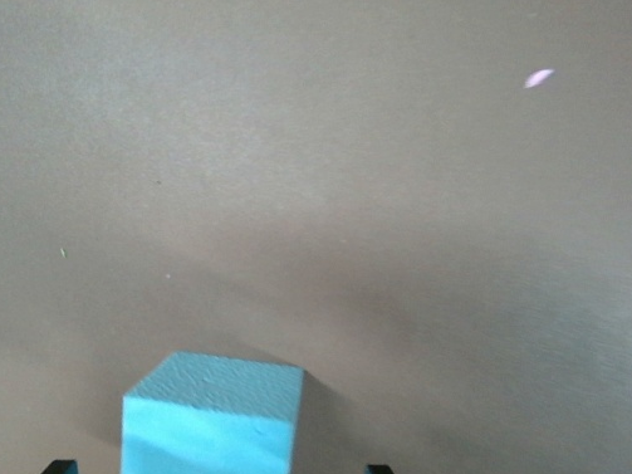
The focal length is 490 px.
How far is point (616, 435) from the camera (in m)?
0.201
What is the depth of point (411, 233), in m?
0.197
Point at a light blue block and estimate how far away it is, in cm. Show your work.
Pixel: (207, 420)
Endpoints: (122, 448), (288, 473)
Apparent span = sqrt((288 - 122)^2 + (473 - 448)^2) = 168 px
True span ≈ 5.7 cm
Depth = focal length * true span / apparent span = 490 * 5.7 / 168 = 16.6 cm
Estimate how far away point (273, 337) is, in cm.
21.3
